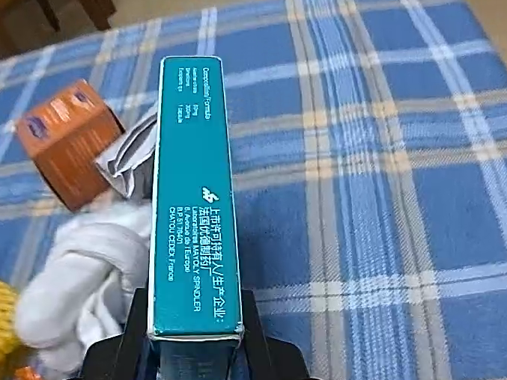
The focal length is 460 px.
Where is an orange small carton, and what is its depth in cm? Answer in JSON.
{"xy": [69, 150], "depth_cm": 22.7}
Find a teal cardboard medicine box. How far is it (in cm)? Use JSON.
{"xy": [192, 210], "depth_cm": 10.5}
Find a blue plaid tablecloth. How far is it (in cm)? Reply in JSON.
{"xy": [396, 195], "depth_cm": 19.2}
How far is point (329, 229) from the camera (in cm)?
19.3
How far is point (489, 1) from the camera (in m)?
1.150
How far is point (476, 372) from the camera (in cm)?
13.2
